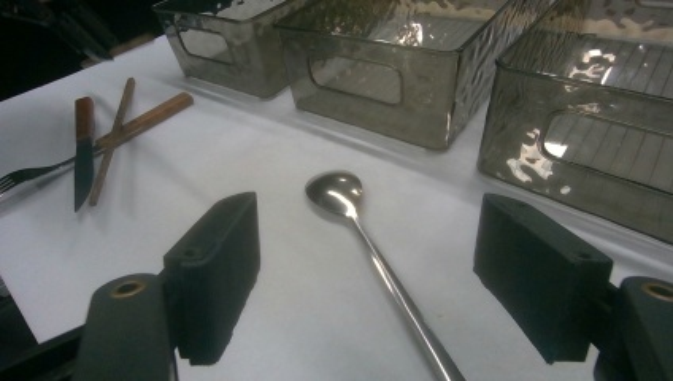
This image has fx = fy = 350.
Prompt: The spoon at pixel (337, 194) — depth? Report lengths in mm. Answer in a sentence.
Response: The distance between the lens and the spoon at pixel (337, 194) is 238 mm.

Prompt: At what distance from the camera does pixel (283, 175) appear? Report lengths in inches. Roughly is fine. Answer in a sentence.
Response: In camera coordinates, pixel (283, 175) has a depth of 10 in.

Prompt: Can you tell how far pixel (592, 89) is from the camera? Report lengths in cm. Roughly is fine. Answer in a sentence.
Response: The camera is separated from pixel (592, 89) by 16 cm.

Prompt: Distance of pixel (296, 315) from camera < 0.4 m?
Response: Yes

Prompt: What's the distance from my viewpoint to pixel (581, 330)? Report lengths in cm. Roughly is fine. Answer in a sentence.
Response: In this image, the depth of pixel (581, 330) is roughly 7 cm.

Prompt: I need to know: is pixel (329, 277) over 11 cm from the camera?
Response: Yes

